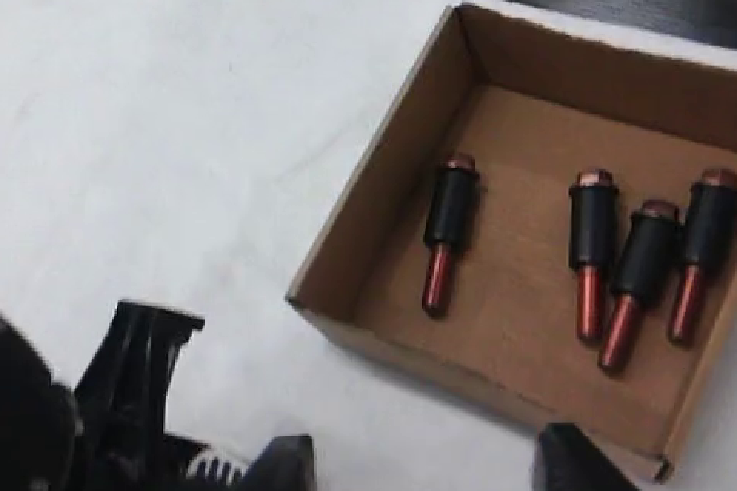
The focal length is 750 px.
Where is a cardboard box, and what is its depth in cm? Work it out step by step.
Location: (385, 196)
Endpoints: (474, 398), (612, 49)
Apparent span = √((612 − 474)² + (398 − 49)²) = 375 px
Real span ≈ 15.2 cm
Depth = focal length × real span / apparent span = 750 × 15.2 / 375 = 30.4 cm
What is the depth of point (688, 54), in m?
0.354
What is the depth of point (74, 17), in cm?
43.0
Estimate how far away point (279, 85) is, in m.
0.389
